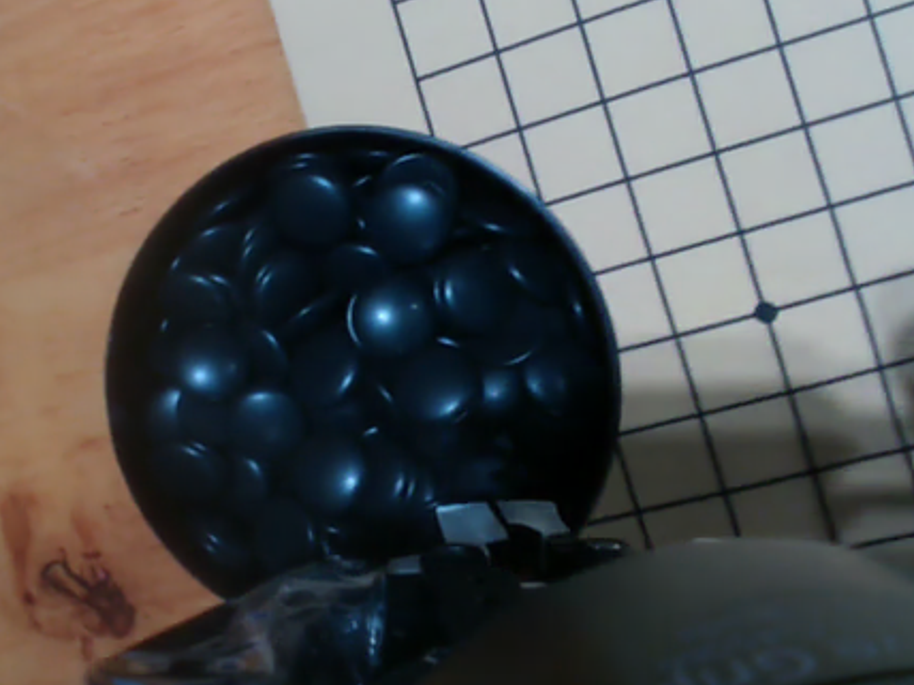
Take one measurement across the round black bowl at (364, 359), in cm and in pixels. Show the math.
Real size: about 12.6 cm
Opposite edges: (106, 394), (601, 298)
Size in pixels = sqrt((601 - 106)^2 + (394 - 298)^2) = 504 px
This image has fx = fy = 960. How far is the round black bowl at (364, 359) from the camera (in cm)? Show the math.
Depth = focal length * real size / size in pixels = 960 * 12.6 / 504 = 24.0 cm
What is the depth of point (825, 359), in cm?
26.1
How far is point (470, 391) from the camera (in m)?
0.24
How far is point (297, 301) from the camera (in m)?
0.25
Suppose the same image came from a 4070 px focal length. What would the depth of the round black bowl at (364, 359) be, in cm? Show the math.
Depth = focal length * real size / size in pixels = 4070 * 12.6 / 504 = 101.8 cm
